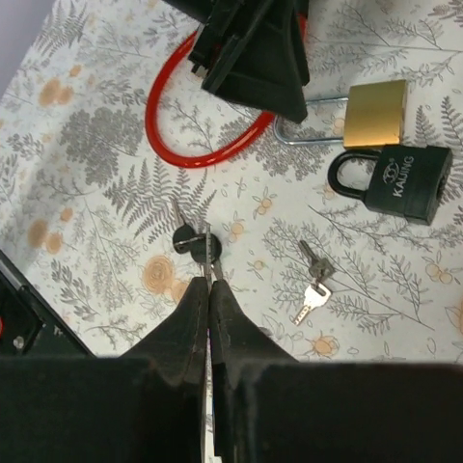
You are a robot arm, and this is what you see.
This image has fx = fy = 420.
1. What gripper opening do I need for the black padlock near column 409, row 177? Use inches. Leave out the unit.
2.1
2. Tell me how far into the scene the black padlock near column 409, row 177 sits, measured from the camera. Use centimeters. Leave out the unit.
30.3
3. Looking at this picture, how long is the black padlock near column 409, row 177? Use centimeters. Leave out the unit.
8.8
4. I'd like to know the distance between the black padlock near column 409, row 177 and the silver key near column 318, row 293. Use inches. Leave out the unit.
4.5
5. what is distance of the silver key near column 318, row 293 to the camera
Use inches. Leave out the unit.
13.5
